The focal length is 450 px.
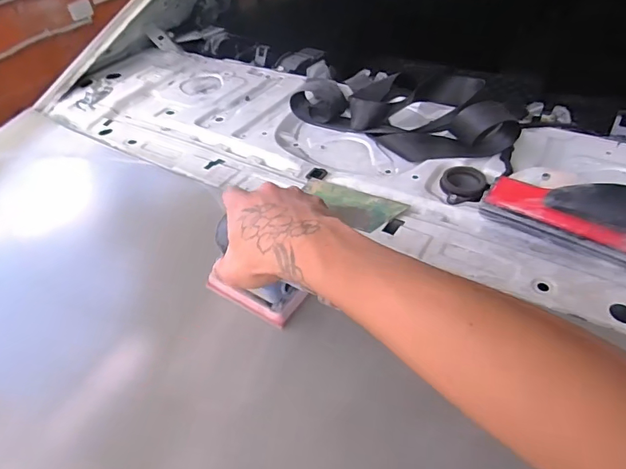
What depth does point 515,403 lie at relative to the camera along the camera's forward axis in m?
0.199

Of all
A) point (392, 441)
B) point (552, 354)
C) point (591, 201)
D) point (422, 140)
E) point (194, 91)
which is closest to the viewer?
point (552, 354)

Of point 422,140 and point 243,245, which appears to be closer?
point 243,245

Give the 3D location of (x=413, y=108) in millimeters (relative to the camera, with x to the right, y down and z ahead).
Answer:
(175, -218, 782)

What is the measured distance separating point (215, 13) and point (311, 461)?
3.617 feet

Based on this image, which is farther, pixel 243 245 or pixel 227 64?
pixel 227 64

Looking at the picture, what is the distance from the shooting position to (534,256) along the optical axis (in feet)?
1.640

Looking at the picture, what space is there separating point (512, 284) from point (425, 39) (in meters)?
1.684

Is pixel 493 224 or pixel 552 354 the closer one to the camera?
pixel 552 354

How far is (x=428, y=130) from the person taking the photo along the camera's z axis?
0.683 m

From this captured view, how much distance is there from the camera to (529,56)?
1796 millimetres

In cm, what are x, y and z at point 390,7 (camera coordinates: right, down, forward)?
(31.4, -92.2, 182.9)

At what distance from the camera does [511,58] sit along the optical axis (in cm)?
182.5

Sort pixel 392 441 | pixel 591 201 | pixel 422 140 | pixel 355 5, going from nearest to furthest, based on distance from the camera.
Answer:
1. pixel 392 441
2. pixel 591 201
3. pixel 422 140
4. pixel 355 5

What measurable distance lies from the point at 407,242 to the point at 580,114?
3.965ft

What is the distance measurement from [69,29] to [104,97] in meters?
1.862

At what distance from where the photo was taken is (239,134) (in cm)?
74.1

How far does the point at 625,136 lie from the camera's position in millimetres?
664

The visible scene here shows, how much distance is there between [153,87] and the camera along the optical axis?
0.890 meters

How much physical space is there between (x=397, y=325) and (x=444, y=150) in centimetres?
46.6

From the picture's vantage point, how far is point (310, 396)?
1.251ft

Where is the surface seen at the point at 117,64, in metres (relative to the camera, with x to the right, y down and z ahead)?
(-0.419, -0.365, 0.964)

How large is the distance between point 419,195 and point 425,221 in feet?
0.150
